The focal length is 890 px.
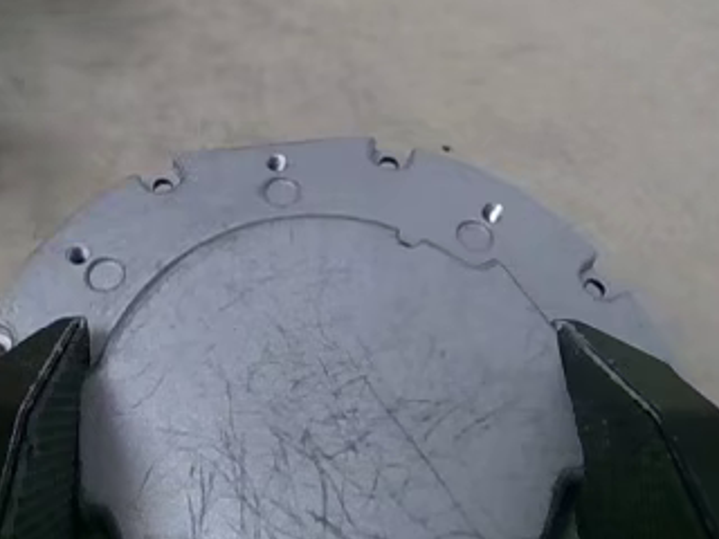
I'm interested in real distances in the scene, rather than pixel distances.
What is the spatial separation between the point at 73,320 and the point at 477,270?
0.162 ft

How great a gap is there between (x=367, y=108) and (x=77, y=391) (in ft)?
0.233

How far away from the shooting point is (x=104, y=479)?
0.310 feet

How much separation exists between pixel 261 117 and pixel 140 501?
69mm

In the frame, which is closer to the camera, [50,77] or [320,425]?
[320,425]

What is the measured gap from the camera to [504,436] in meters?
0.102

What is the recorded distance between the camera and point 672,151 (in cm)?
14.7

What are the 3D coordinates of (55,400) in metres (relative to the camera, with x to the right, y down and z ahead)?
(-0.031, 0.013, 0.087)

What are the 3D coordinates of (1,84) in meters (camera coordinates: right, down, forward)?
(-0.059, -0.030, 0.138)

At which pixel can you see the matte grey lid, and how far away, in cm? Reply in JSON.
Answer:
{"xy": [322, 421], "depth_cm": 10.1}

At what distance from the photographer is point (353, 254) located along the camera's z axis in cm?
11.3

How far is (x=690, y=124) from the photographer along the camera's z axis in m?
0.149

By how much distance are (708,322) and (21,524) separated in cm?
9.9

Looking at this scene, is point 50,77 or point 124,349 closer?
point 124,349

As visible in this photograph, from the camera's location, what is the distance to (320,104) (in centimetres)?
14.4

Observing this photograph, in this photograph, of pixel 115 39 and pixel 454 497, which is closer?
pixel 454 497

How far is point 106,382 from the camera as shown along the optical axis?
3.94 inches

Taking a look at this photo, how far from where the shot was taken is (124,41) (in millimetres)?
146
